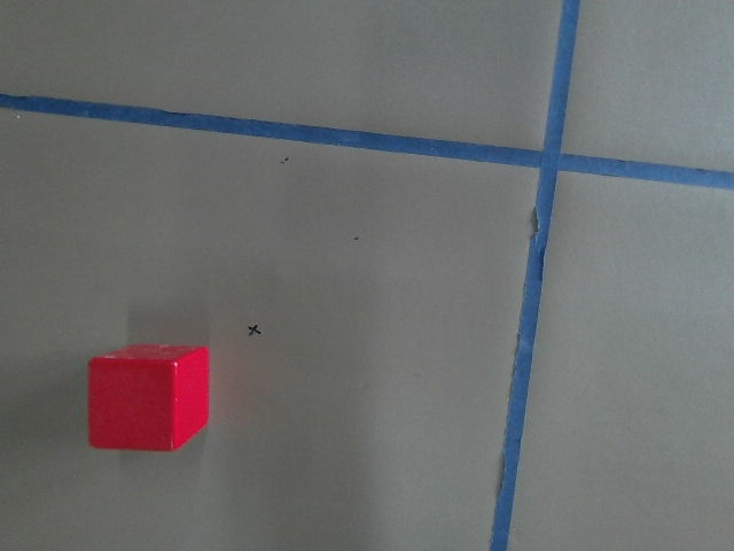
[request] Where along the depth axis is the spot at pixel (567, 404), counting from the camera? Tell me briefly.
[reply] Roughly 32.2 centimetres from the viewpoint.
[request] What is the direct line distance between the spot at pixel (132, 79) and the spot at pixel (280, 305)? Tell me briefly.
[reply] Looks like 16.8 centimetres.
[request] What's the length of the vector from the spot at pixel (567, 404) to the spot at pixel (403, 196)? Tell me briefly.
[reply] About 16.1 centimetres.
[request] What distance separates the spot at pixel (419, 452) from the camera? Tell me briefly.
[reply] It's 32.7 centimetres away.
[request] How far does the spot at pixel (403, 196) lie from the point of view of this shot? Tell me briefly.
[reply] I'd say 32.3 centimetres.
